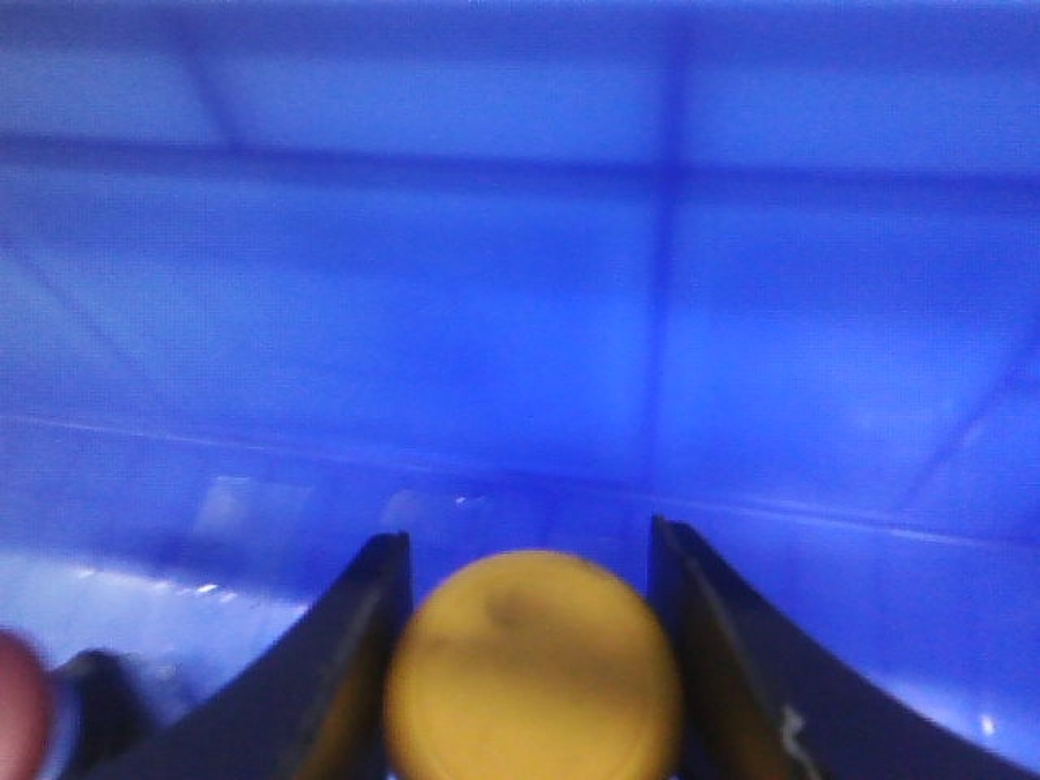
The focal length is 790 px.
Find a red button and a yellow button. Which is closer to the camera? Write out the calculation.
Red button: at (26, 699), depth ≈ 14.0 cm
Yellow button: at (532, 670), depth ≈ 7.9 cm
Compare the depths: 7.9 < 14.0
Answer: yellow button
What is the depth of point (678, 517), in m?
0.207
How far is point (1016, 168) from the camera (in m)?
0.101
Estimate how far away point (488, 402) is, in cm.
18.0
